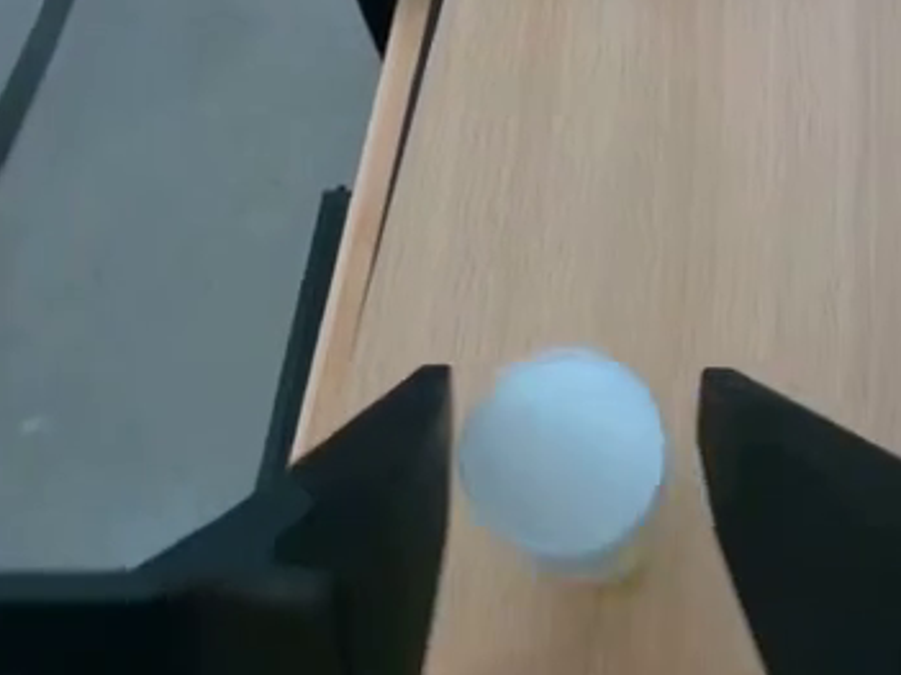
<question>depth of the white-capped bottle at pixel (558, 460)
Give it in centimeters.</question>
<answer>9.9cm</answer>
<question>Wider than 6cm? I mean the white-capped bottle at pixel (558, 460).</question>
<answer>nope</answer>
